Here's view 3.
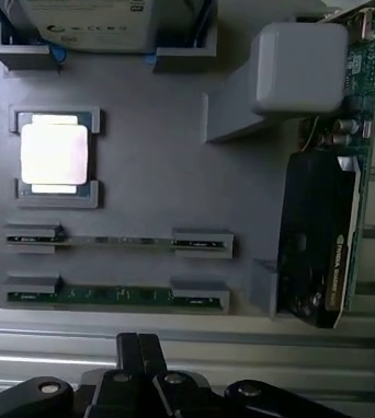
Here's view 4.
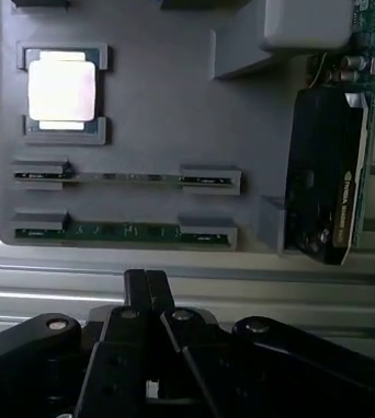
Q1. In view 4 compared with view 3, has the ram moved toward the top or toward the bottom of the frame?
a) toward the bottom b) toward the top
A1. b

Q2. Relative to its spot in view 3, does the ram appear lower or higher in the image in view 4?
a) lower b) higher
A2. b

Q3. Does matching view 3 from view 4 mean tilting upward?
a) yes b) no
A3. a

